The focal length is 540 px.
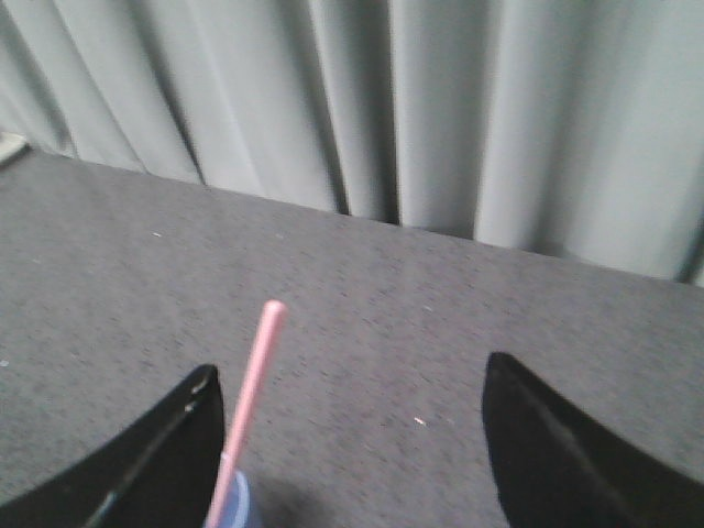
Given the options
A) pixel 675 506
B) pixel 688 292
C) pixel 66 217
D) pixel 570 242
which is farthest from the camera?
pixel 66 217

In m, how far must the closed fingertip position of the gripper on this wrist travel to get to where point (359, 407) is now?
0.327

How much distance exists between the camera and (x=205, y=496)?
9.8cm

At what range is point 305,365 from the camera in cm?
46.6

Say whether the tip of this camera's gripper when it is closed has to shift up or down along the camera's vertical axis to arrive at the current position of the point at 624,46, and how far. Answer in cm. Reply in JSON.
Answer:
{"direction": "up", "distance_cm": 18.3}

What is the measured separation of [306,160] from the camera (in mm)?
588

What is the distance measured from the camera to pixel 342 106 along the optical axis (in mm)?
521

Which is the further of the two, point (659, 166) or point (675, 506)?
point (659, 166)

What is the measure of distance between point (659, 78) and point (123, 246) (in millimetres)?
547

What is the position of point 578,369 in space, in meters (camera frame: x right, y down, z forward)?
(0.181, 0.093, 0.430)

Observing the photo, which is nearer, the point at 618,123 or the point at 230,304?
the point at 618,123

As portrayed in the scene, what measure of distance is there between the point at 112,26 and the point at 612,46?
48.2 centimetres

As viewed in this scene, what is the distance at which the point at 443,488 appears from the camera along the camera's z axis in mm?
376

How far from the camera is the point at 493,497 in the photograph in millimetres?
368

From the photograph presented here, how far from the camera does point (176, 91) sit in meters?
0.626

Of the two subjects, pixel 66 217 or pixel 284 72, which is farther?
pixel 66 217

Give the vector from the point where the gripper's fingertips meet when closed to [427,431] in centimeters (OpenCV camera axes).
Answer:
(5.6, 10.3, 29.1)

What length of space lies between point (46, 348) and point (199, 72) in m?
0.317

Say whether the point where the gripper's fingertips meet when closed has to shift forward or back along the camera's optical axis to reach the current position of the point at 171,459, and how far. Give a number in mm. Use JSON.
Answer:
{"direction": "back", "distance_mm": 33}

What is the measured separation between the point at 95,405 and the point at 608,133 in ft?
1.601

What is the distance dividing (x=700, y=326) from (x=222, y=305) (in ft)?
1.377

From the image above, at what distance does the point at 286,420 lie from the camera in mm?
430

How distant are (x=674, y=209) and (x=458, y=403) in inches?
9.17

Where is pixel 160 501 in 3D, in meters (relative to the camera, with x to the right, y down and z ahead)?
(-0.027, 0.036, 0.079)

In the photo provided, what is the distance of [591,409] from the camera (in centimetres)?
40.4

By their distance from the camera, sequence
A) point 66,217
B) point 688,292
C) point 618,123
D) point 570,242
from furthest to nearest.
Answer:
point 66,217 > point 570,242 > point 688,292 > point 618,123

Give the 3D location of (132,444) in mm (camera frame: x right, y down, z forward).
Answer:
(-32, 29, 81)
